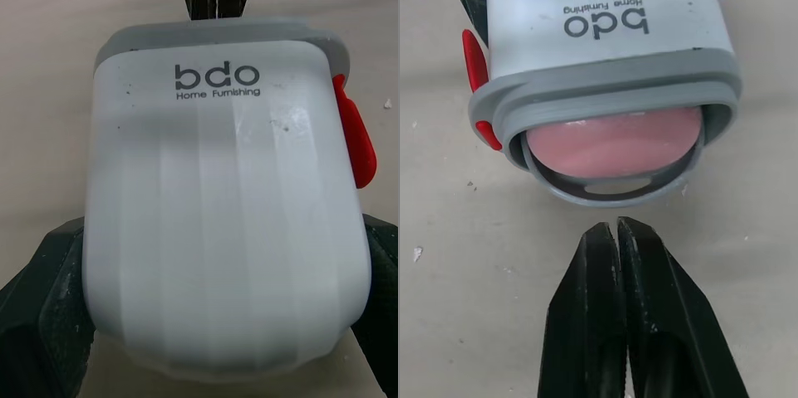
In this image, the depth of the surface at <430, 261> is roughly 13.4 cm.
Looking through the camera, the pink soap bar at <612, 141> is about 8.7 cm away.
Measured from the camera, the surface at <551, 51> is 8.6 cm away.
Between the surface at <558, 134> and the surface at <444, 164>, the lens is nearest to the surface at <558, 134>.
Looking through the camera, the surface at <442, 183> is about 13.5 cm away.
